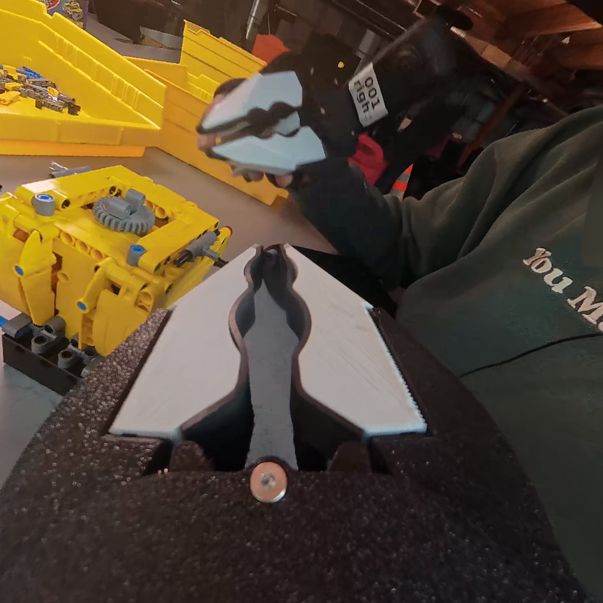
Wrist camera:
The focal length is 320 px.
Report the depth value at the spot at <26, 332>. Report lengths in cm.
16.5 centimeters
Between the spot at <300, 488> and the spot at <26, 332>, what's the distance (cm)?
18.9 centimeters
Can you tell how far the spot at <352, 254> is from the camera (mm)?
441 millimeters
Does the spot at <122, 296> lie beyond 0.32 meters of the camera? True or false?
False
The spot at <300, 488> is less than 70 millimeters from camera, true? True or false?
True
